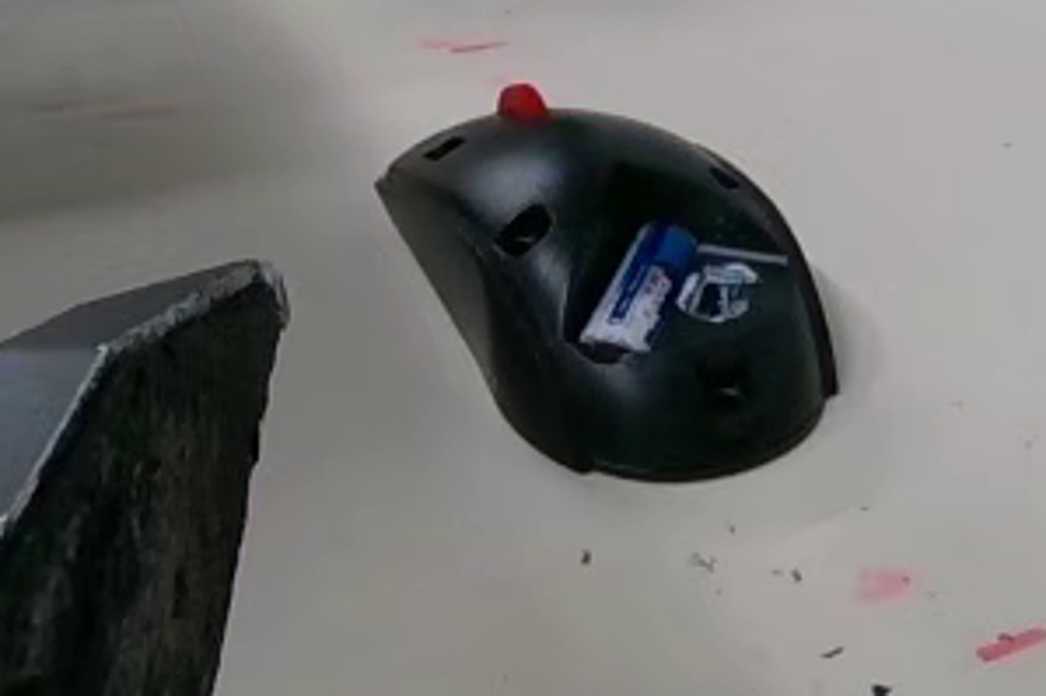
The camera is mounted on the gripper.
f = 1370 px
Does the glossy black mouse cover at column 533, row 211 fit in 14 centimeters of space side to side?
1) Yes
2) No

1

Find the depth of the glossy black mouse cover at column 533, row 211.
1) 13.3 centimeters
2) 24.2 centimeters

2

